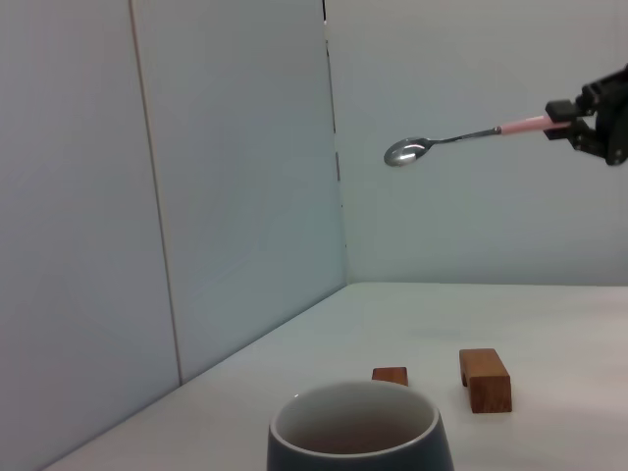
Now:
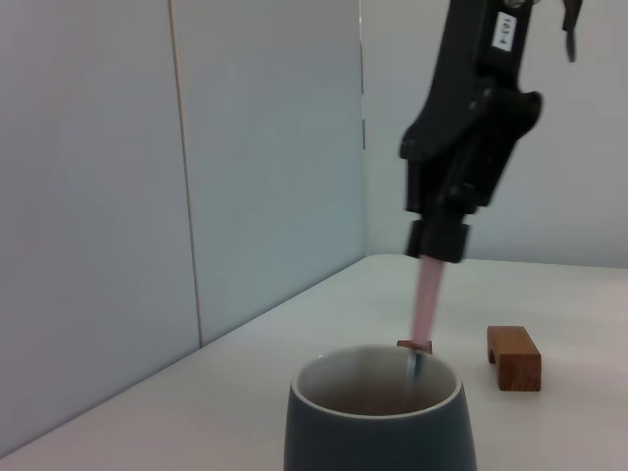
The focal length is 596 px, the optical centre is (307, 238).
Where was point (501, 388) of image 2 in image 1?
[474, 410]
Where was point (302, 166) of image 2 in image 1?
[277, 200]
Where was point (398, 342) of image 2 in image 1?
[374, 372]
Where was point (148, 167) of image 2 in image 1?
[122, 210]
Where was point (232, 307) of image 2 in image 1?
[211, 343]
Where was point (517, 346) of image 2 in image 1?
[488, 369]
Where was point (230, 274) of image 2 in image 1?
[208, 310]
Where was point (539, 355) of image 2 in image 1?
[508, 376]
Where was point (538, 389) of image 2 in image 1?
[509, 409]
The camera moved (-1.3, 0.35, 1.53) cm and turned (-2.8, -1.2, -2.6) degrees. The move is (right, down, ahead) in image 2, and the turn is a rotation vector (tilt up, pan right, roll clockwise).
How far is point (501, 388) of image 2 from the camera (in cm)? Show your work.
Same point in image 1: (474, 410)
Lens distortion: small
Without the rotation = (474, 410) rotated by (2.8, 1.2, 2.6) degrees = (478, 387)
Parallax in x = 478 − 501 = -23 px
Pixels from centre = 478 − 307 = 171 px
Depth = (focal length × move right − pixels from centre × move ahead) / parallax = (596 × (-1.3) − 171 × 1.53) / (-23) = (-774.8 − 261.63) / (-23) = -1036.43 / (-23) = 45.1 cm
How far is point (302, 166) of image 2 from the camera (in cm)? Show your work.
Same point in image 1: (277, 200)
Lens distortion: small
Without the rotation = (277, 200) rotated by (2.8, 1.2, 2.6) degrees = (292, 170)
Parallax in x = 292 − 302 = -10 px
Pixels from centre = 292 − 307 = -15 px
Depth = (focal length × move right − pixels from centre × move ahead) / parallax = (596 × (-1.3) − (-15) × 1.53) / (-10) = (-774.8 − (-22.95)) / (-10) = -751.85 / (-10) = 75.2 cm
